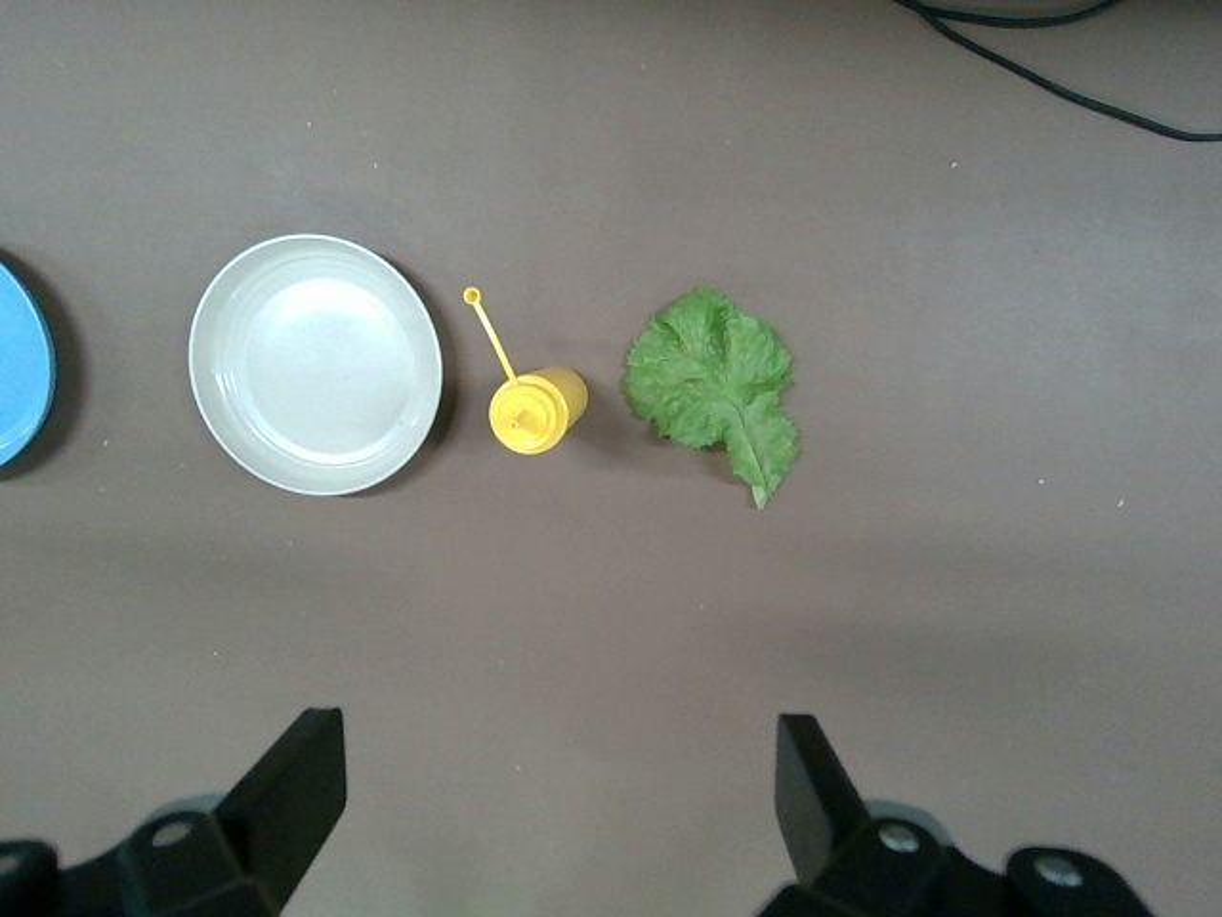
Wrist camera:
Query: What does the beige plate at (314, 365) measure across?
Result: 7.8 in
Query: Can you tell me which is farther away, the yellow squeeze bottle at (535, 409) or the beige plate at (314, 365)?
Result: That's the beige plate.
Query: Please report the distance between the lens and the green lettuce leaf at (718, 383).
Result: I'd estimate 22.0 in.
